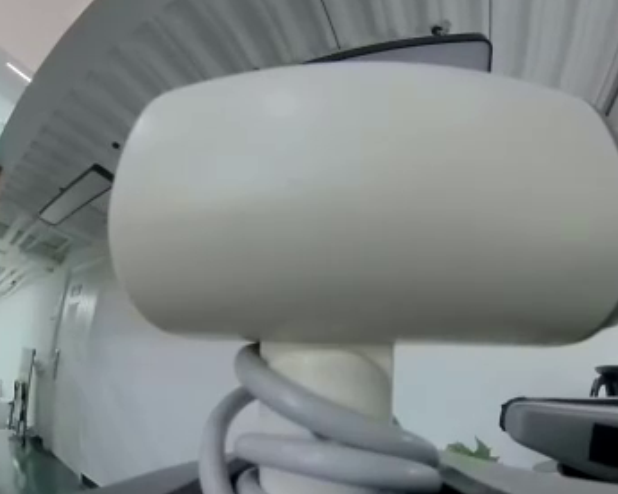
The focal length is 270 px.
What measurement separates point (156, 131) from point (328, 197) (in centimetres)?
6.2

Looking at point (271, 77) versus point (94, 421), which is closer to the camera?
point (271, 77)

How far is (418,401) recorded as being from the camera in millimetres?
942

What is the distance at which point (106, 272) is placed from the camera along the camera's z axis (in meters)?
2.368

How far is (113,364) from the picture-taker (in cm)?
175.6

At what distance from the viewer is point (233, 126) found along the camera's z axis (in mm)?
81

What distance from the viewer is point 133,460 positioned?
4.194 ft

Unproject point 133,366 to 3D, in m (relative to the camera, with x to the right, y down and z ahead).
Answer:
(-1.309, 0.791, 1.663)

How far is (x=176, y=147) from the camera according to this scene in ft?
0.269

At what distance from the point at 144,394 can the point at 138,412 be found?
0.444 ft

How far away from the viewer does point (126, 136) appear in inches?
73.34

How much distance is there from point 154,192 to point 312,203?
4.8 centimetres

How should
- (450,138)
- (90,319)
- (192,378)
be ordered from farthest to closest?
(90,319)
(192,378)
(450,138)

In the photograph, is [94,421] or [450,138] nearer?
[450,138]

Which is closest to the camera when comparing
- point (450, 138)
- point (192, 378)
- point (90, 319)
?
point (450, 138)

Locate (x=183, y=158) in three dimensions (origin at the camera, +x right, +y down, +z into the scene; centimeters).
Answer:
(-3.7, -2.8, 8.1)

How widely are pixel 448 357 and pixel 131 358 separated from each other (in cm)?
208.8

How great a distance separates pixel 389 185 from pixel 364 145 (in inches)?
0.54

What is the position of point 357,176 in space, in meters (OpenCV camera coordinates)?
(0.013, -0.019, 0.074)

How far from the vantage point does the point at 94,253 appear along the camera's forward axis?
268.0 cm

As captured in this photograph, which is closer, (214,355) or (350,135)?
(350,135)

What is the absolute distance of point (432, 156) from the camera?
0.238 ft
